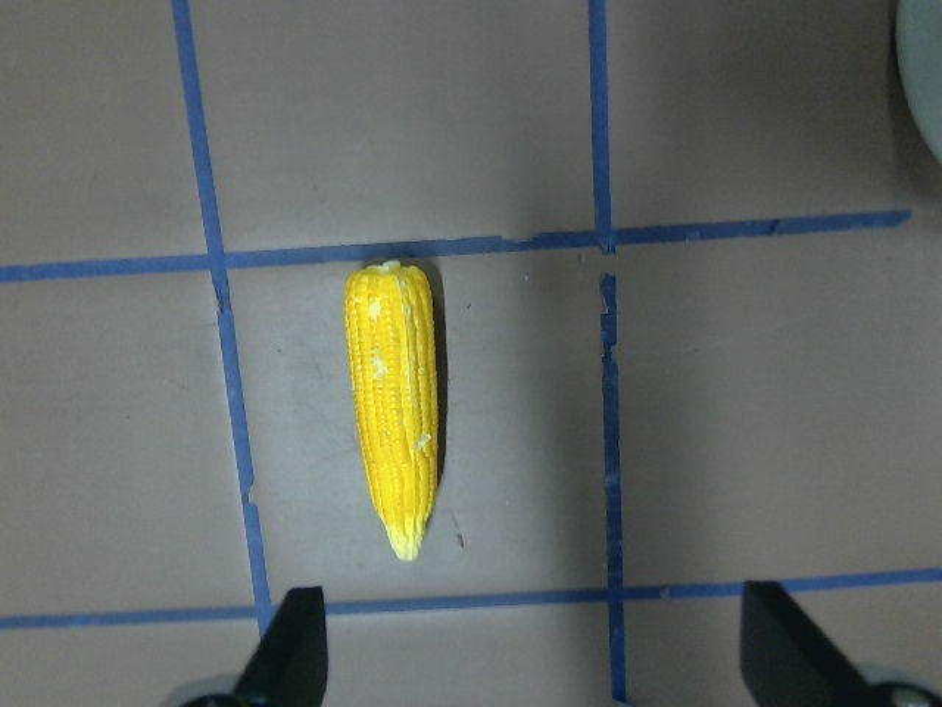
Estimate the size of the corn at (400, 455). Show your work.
Actual span ≈ 18.5 cm
Opposite edges: (384, 264), (409, 559)
Span in the image = sqrt((409 - 384)^2 + (559 - 264)^2) = 296 px
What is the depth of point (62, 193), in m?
0.409
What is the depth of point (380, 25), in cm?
38.9
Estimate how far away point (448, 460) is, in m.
0.444
